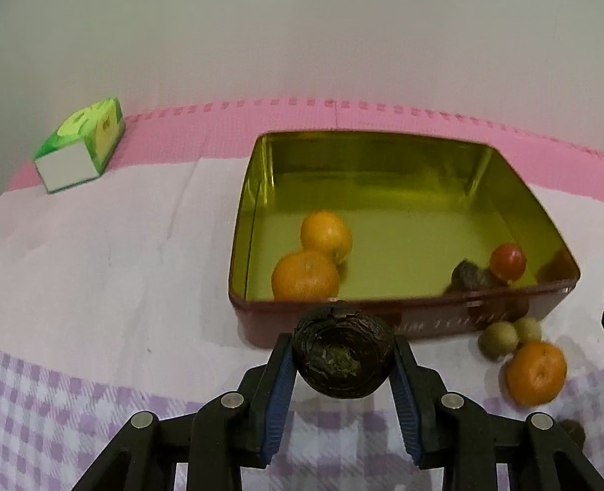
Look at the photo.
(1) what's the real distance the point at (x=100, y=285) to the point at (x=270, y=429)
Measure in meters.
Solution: 0.211 meters.
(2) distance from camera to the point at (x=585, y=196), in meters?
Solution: 0.294 meters.
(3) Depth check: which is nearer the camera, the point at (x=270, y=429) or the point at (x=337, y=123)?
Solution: The point at (x=270, y=429).
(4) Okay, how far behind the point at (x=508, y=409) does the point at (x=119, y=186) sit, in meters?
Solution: 0.161 meters.
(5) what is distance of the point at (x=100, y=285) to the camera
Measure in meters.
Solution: 0.212 meters.
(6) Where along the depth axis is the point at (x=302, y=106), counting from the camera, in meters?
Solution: 0.404 meters.
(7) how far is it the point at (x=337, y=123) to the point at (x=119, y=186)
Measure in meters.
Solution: 0.276 meters.
